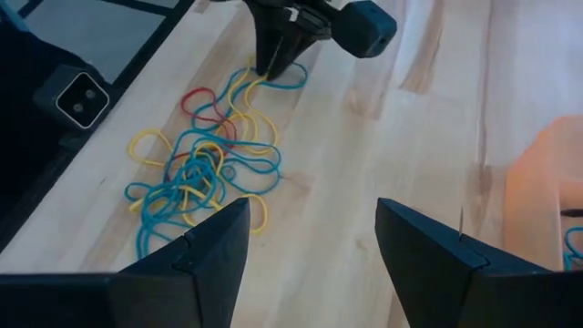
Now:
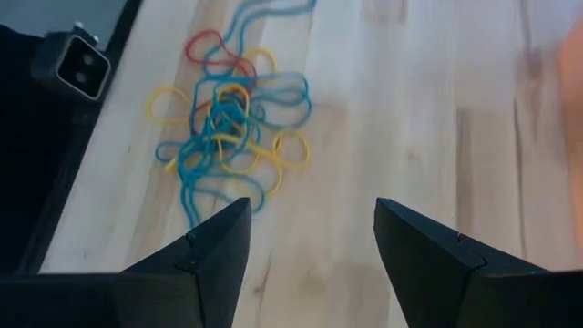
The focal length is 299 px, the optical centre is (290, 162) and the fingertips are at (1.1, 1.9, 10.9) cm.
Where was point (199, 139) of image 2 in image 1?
[169, 186]
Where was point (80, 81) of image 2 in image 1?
[77, 111]
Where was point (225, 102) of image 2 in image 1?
[201, 157]
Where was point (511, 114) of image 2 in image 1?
[457, 222]
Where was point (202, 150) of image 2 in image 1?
[168, 197]
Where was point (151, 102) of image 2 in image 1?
[136, 141]
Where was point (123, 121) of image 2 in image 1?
[106, 153]
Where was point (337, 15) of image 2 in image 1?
[322, 99]
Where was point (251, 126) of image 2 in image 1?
[219, 184]
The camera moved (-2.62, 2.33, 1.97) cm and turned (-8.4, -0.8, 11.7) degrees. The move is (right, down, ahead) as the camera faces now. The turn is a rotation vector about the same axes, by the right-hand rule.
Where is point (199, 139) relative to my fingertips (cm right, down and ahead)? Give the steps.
Same point in image 1: (169, 186)
Lens distortion: small
Corrected for the turn = (169, 186) rotated by (8.4, 0.8, -11.7) degrees = (177, 166)
Disparity in y = 166 - 139 = 27 px
Pixels from centre = 166 - 162 = 4 px
Depth = (focal length × move down - pixels from centre × move ahead) / disparity = (299 × 2.33 - 4 × 1.97) / 27 = (696.67 - 7.88) / 27 = 688.79 / 27 = 25.5 cm
Right of the camera = (x - centre x) × depth / focal length = (199 - 290) × 25.5 / 299 = -7.8 cm
Down from the camera = (y - centre y) × depth / focal length = (139 - 162) × 25.5 / 299 = -2.0 cm
Offset = (right, down, depth) - fingertips = (-7.8, -2.0, 25.5) - (1.1, 1.9, 10.9) = (-8.9, -3.9, 14.6) cm
Between the fingers? no
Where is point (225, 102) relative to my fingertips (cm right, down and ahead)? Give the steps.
Same point in image 1: (201, 157)
Lens distortion: small
Corrected for the turn = (201, 157) rotated by (8.4, 0.8, -11.7) degrees = (201, 131)
Disparity in y = 131 - 102 = 29 px
Pixels from centre = 131 - 162 = -31 px
Depth = (focal length × move down - pixels from centre × move ahead) / disparity = (299 × 2.33 - (-31) × 1.97) / 29 = (696.67 - (-61.07)) / 29 = 757.74 / 29 = 26.1 cm
Right of the camera = (x - centre x) × depth / focal length = (225 - 290) × 26.1 / 299 = -5.7 cm
Down from the camera = (y - centre y) × depth / focal length = (102 - 162) × 26.1 / 299 = -5.2 cm
Offset = (right, down, depth) - fingertips = (-5.7, -5.2, 26.1) - (1.1, 1.9, 10.9) = (-6.8, -7.1, 15.2) cm
Between the fingers? no
